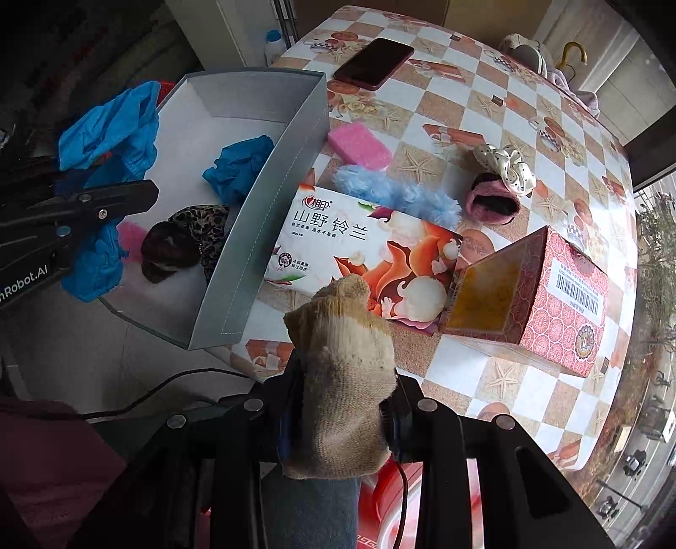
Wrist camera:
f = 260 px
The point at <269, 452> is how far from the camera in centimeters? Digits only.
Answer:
6.1
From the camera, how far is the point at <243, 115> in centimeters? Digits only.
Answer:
29.1
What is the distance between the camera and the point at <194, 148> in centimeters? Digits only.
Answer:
29.5
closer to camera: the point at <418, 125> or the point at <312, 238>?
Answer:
point at <312, 238>
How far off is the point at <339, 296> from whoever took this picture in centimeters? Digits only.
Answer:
8.5
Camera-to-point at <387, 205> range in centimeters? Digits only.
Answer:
23.1
